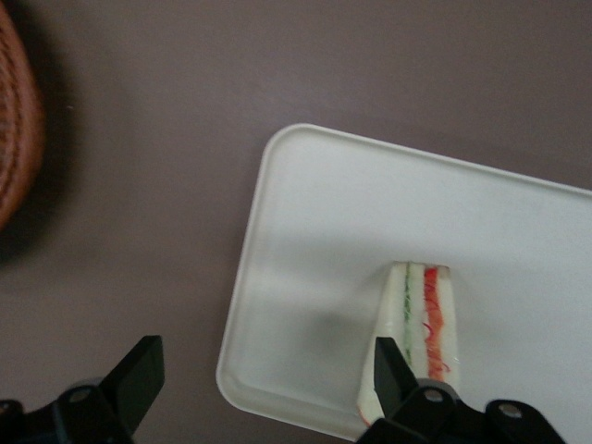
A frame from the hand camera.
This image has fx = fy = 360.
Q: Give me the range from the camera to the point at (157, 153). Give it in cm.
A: It's 32 centimetres away.
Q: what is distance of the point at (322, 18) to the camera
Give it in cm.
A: I'd estimate 29 centimetres.
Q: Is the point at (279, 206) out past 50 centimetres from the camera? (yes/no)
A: No
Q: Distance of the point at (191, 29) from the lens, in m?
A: That's 0.30 metres.
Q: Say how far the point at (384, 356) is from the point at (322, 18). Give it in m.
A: The distance is about 0.27 metres.
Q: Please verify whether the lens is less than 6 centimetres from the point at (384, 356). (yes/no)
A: No
